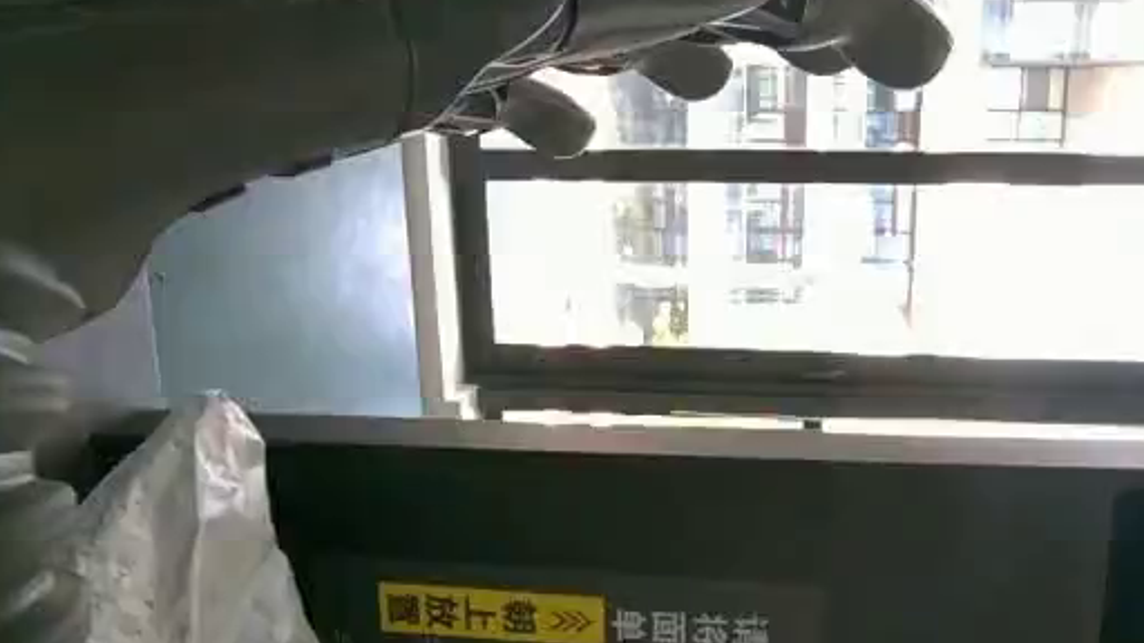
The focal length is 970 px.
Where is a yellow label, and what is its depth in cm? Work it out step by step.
Pixel: (485, 615)
Opposite edges: (381, 607), (604, 622)
Span in pixels = √((604 - 381)² + (622 - 607)²) = 224 px
Real span ≈ 8.6 cm
Depth = focal length · real span / span in pixels = 970 · 8.6 / 224 = 37.2 cm
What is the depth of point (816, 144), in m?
2.199
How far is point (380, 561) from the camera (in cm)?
36.4
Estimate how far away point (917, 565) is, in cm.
34.5
